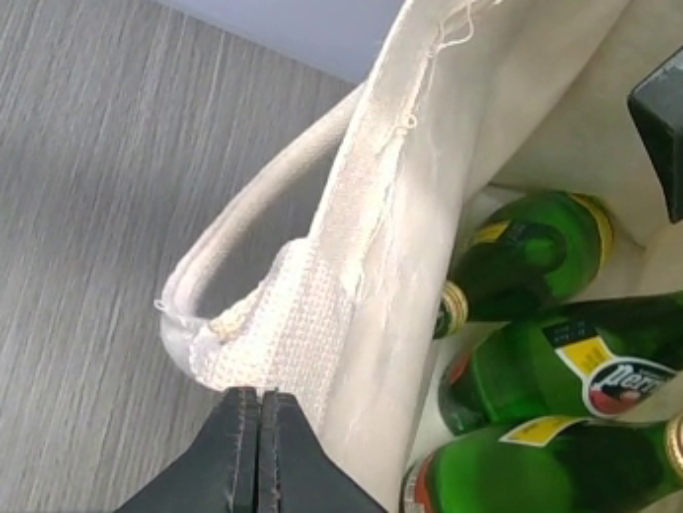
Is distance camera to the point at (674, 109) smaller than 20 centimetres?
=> No.
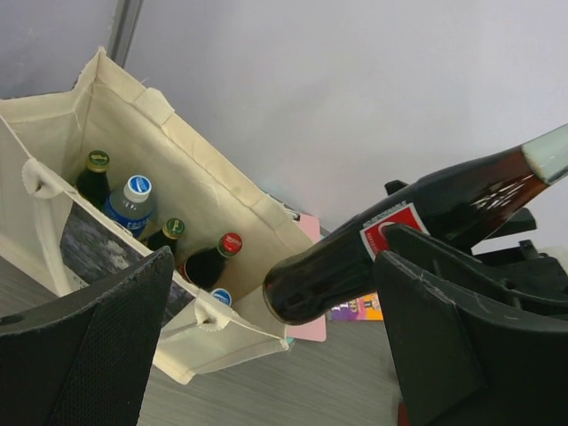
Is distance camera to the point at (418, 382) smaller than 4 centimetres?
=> No.
